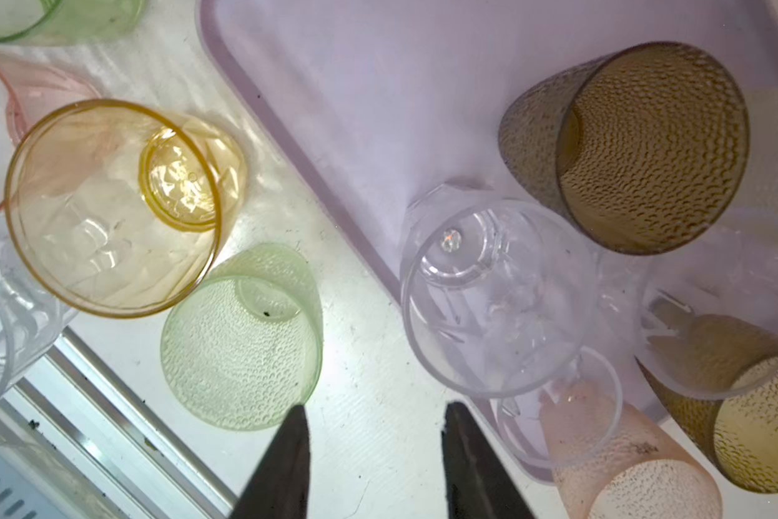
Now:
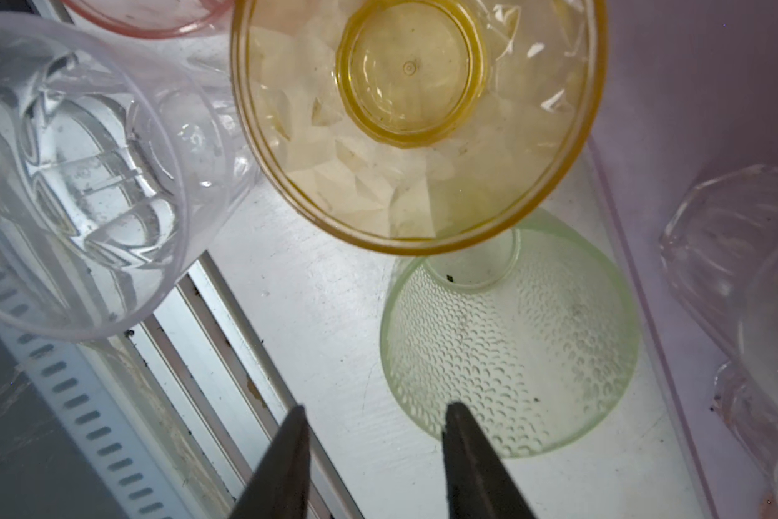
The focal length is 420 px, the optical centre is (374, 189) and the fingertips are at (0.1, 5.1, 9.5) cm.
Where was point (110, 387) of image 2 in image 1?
[27, 474]
